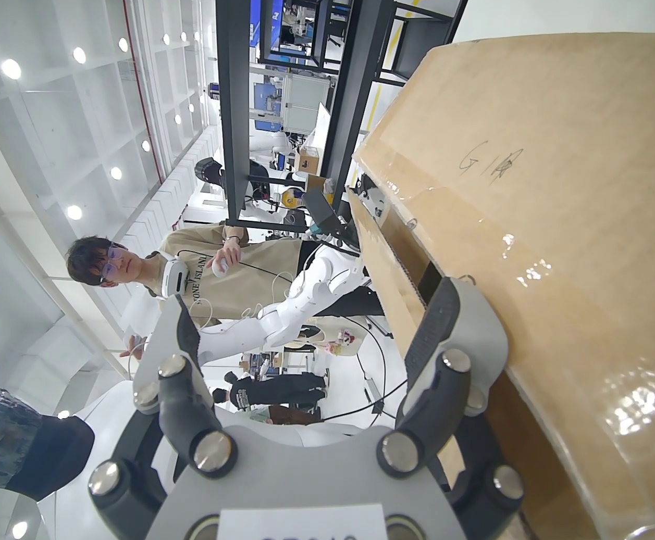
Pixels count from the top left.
[request] Of the spot at pixel (353, 494) and the spot at pixel (357, 299), which is a longer way from the camera?
[reply] The farther one is the spot at pixel (357, 299).
[request] Could you work out the distance between the spot at pixel (233, 218) and the spot at pixel (119, 394)?
[reply] Around 21.7 inches.
[request] What's the camera's distance to the spot at pixel (77, 41)?
[reply] It's 110.5 inches away.
[request] When you look at this photo, can you tell me which of the two, the spot at pixel (233, 218) or the spot at pixel (84, 59), is positioned farther away from the camera that took it?
[reply] Farther: the spot at pixel (84, 59)
[request] How far is the spot at pixel (530, 33) from me, looking through this camera?
[reply] It's about 11.2 inches away.
[request] How far does the spot at pixel (119, 394) lie from the point of view of this shot?
[reply] It's about 17.3 inches away.
[request] How long would a straight line from the spot at pixel (530, 33) to the spot at pixel (77, 41) be?
[reply] About 203.9 inches.
